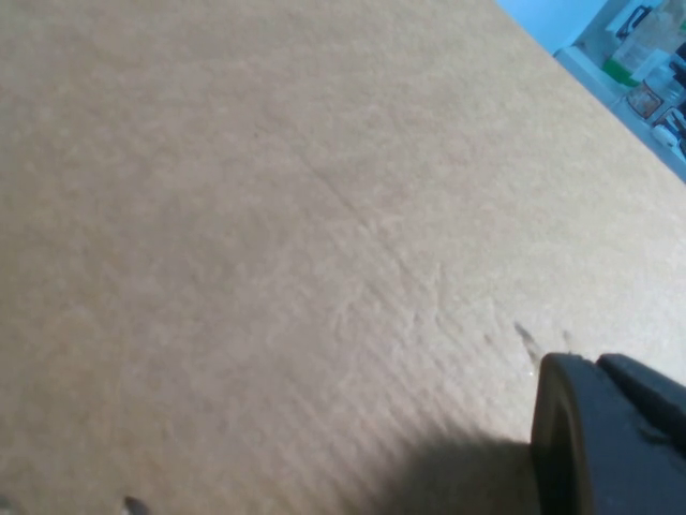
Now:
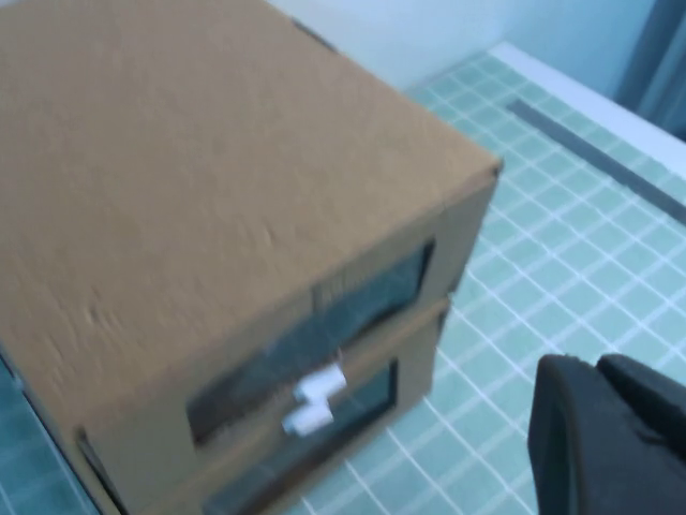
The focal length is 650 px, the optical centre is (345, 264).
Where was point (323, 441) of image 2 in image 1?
out of view
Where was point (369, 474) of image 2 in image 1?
out of view
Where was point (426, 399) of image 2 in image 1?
out of view
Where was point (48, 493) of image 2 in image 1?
out of view
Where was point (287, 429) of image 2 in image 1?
out of view
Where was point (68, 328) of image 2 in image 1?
out of view
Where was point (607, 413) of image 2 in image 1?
on the gripper
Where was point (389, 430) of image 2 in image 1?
out of view
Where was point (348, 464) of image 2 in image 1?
out of view
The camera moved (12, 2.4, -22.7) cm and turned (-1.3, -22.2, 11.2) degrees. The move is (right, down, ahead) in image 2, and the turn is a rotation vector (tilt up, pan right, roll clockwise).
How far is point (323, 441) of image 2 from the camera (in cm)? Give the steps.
Match in image 1: out of view, so can't triangulate
Depth ~ 51.3 cm
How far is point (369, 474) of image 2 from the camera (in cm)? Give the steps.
Match in image 1: out of view, so can't triangulate
Depth ~ 55.3 cm
